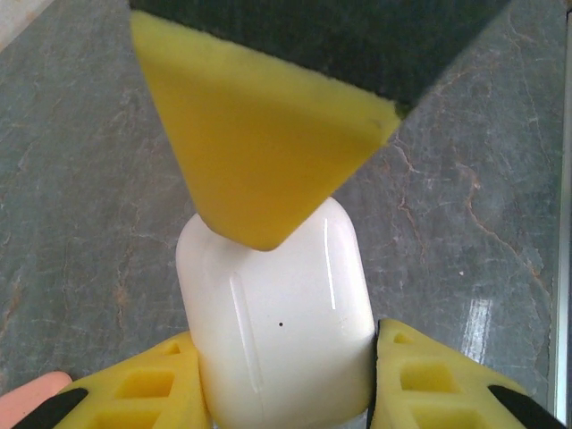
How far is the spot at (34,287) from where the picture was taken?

12.8 in

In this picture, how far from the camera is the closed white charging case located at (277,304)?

3.0 in

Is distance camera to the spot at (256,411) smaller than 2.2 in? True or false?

false

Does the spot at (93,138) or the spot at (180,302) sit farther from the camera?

the spot at (93,138)

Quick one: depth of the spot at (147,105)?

16.6 in

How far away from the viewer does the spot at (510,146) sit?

14.6 in

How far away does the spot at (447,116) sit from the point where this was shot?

15.5 in

